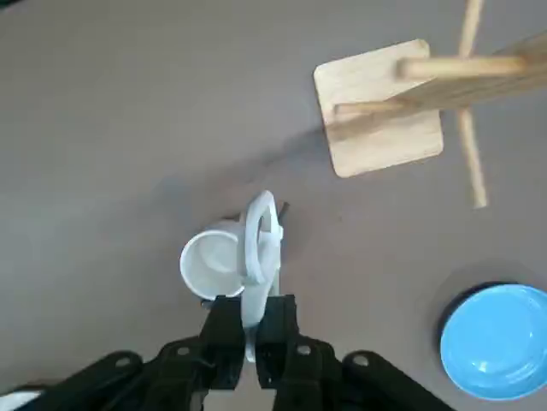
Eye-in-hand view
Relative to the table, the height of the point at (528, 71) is 12.2 in.
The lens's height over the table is 19.5 in.
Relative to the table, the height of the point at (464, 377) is 0.7 in.
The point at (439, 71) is 12.9 in above the table.
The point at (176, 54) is 0.0 in above the table.
